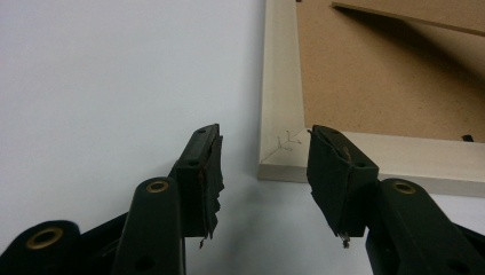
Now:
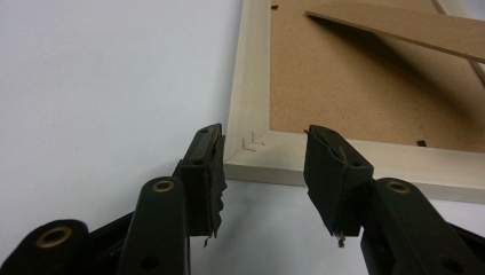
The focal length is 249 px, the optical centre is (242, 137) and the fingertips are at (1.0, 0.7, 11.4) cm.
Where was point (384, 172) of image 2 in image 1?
[430, 170]
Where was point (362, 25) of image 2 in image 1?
[395, 12]
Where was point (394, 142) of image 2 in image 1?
[436, 138]
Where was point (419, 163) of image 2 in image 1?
[467, 159]
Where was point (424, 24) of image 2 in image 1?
[467, 10]
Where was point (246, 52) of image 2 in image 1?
[275, 47]
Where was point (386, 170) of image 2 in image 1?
[431, 167]
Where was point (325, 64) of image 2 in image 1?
[355, 56]
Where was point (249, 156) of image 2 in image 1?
[286, 155]
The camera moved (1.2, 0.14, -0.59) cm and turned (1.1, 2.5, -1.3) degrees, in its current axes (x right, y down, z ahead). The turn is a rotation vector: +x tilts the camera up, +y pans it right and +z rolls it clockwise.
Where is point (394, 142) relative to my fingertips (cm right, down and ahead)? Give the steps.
Same point in image 1: (436, 138)
Lens distortion: small
Without the rotation = (436, 138) rotated by (-1.1, -2.5, 1.3) degrees = (419, 147)
Shift in x = 419 - 394 = 25 px
Pixels from centre = 419 - 242 = 177 px
Depth = (focal length * move right - pixels from centre * move ahead) / shift = (249 * 1.2 - 177 * (-0.59)) / 25 = (298.8 - (-104.43)) / 25 = 403.23 / 25 = 16.1 cm
Right of the camera = (x - centre x) * depth / focal length = (394 - 242) * 16.1 / 249 = 9.8 cm
Down from the camera = (y - centre y) * depth / focal length = (142 - 137) * 16.1 / 249 = 0.3 cm
Offset = (right, down, depth) - fingertips = (9.8, 0.3, 16.1) - (1.0, 0.7, 11.4) = (8.8, -0.4, 4.7) cm
Between the fingers? no
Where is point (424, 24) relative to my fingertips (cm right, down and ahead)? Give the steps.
Same point in image 1: (467, 10)
Lens distortion: small
Without the rotation = (467, 10) rotated by (-1.1, -2.5, 1.3) degrees = (449, 25)
Shift in x = 449 - 424 = 25 px
Pixels from centre = 449 - 242 = 207 px
Depth = (focal length * move right - pixels from centre * move ahead) / shift = (249 * 1.2 - 207 * (-0.59)) / 25 = (298.8 - (-122.13)) / 25 = 420.93 / 25 = 16.8 cm
Right of the camera = (x - centre x) * depth / focal length = (424 - 242) * 16.8 / 249 = 12.3 cm
Down from the camera = (y - centre y) * depth / focal length = (24 - 137) * 16.8 / 249 = -7.6 cm
Offset = (right, down, depth) - fingertips = (12.3, -7.6, 16.8) - (1.0, 0.7, 11.4) = (11.3, -8.3, 5.4) cm
Between the fingers? no
